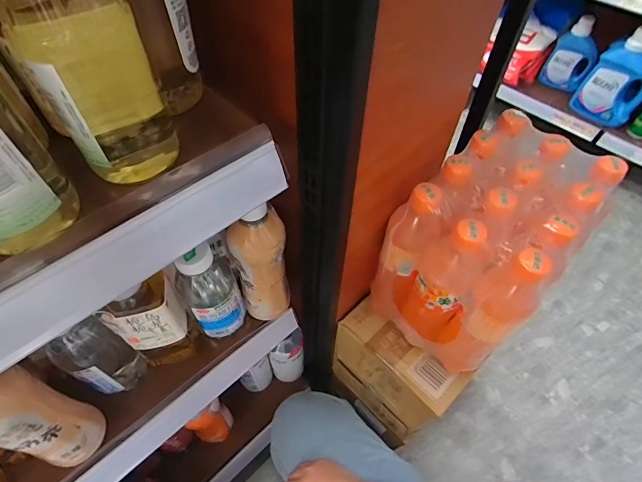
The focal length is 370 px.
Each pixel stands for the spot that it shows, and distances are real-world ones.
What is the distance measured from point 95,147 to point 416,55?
35.6 centimetres

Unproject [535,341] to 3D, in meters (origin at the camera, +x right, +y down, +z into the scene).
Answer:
(0.588, 0.279, 1.026)

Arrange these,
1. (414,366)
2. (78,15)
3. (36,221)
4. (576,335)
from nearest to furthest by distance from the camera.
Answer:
(78,15), (36,221), (414,366), (576,335)

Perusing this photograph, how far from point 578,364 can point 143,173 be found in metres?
1.144

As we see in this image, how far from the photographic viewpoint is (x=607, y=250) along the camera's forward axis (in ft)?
3.865

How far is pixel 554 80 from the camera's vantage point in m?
1.452

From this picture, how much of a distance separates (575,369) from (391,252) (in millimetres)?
841

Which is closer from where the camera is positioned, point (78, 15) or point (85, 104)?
point (78, 15)

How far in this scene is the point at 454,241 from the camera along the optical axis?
1.236 feet

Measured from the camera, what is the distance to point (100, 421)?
1.381ft

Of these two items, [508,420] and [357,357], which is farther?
[508,420]

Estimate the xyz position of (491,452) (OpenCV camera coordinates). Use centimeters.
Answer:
(39.4, 49.1, 84.8)

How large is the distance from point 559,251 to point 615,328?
3.021 feet

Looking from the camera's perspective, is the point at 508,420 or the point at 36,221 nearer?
the point at 36,221

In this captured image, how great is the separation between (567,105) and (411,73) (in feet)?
4.156

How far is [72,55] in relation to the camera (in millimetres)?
197

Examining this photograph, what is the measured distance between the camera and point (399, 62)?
445mm

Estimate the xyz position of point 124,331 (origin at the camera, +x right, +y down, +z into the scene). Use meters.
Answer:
(-0.211, 0.097, 0.384)

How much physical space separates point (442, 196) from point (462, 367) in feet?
0.813

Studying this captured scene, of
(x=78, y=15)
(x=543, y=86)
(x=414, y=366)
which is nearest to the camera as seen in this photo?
(x=78, y=15)

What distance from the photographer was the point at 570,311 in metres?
1.073

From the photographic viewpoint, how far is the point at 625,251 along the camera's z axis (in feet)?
3.906

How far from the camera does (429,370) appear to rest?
1.729ft
